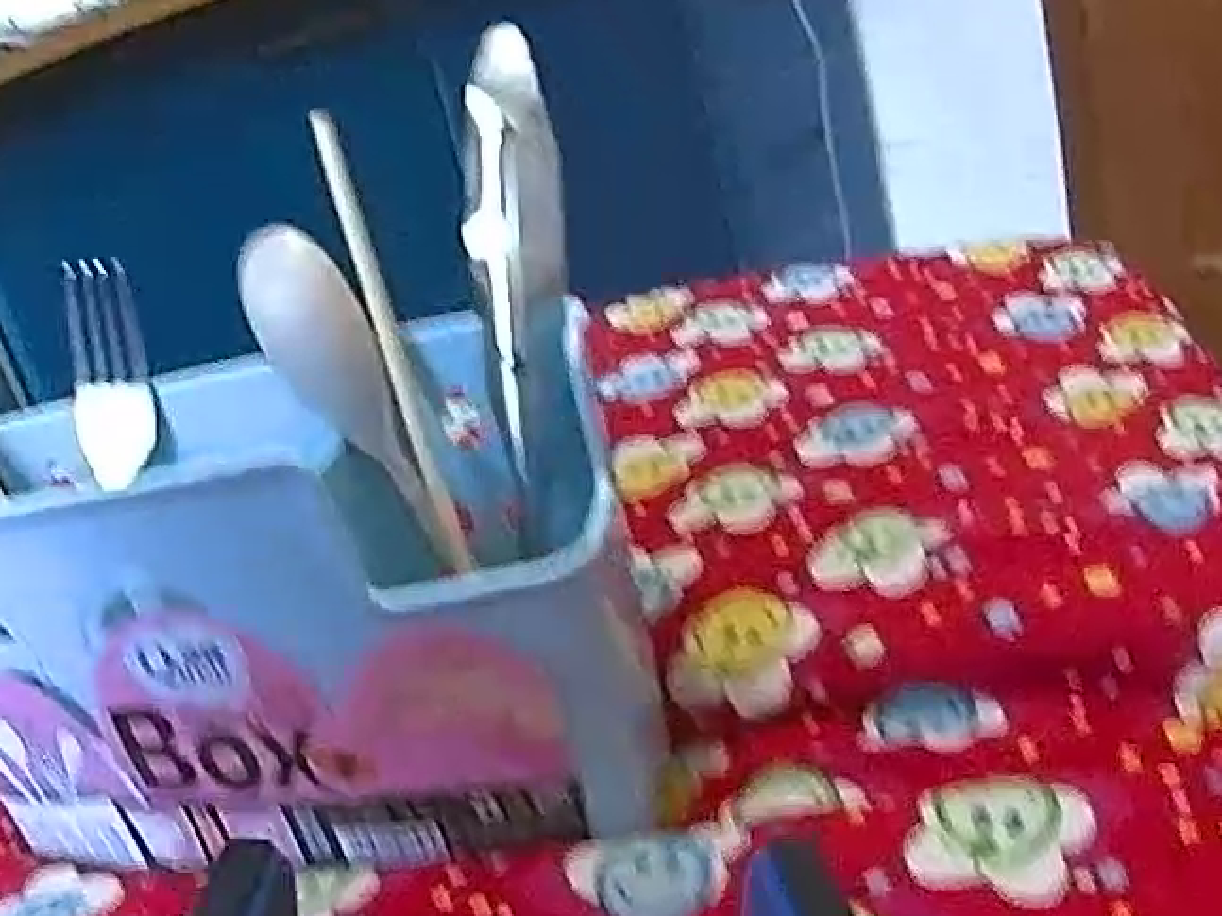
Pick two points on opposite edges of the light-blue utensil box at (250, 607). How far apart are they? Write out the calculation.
Physical span ≈ 12.7 cm
Endpoints: (204, 369), (300, 860)
Span in pixels = √((300 - 204)² + (860 - 369)²) = 500 px
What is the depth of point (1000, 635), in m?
0.280
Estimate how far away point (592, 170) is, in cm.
117.3
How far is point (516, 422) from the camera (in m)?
0.266
